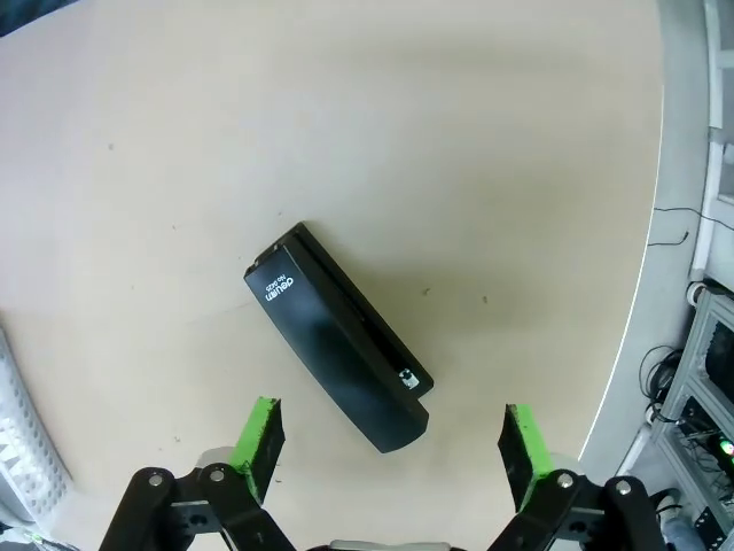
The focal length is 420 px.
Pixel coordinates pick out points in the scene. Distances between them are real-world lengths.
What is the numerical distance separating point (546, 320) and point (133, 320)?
0.255 meters

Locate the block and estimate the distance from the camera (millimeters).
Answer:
(338,339), 178 millimeters

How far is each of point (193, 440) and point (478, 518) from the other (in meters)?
0.222

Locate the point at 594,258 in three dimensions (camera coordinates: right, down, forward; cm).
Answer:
(12.4, -1.6, 19.8)

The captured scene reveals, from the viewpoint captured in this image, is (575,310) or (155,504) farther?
(575,310)

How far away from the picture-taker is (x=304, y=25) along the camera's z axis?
0.572 feet

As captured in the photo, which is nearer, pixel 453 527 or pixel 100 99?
pixel 100 99

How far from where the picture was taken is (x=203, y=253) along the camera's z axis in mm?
226

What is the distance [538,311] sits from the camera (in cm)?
21.2

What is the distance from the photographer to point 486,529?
28.1cm

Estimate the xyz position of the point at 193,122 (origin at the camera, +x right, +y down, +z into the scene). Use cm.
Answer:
(-8.9, -8.9, 19.9)

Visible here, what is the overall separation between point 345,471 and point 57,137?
300 mm

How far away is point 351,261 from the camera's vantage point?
215 millimetres

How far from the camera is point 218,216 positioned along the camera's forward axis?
21.7 centimetres

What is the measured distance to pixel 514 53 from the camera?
6.57 inches

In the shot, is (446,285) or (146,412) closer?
(446,285)

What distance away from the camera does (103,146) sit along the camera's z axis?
0.689 feet

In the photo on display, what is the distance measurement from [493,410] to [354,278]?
0.116 meters
